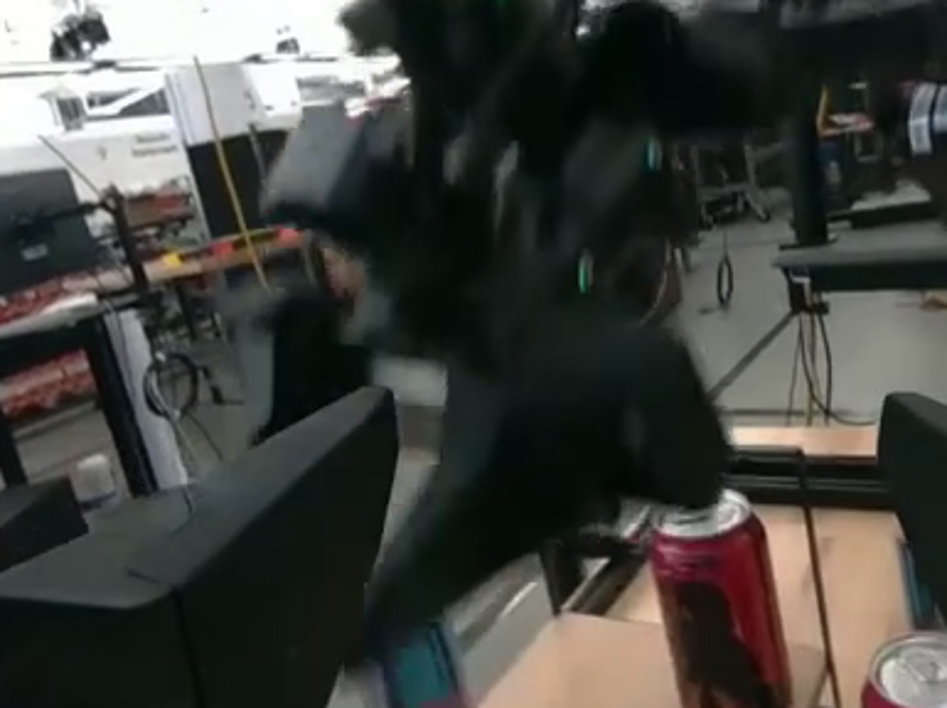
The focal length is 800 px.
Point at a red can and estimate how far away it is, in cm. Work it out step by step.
Position in the image: (712, 564)
Opposite edges: (665, 621), (776, 601)
Size in pixels = √((776 - 665)² + (621 - 601)²) = 113 px
Physical size ≈ 6.1 cm
Depth = focal length · physical size / size in pixels = 800 · 6.1 / 113 = 43.2 cm
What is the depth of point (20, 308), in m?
2.888
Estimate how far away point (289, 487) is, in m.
0.075
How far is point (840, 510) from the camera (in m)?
0.721
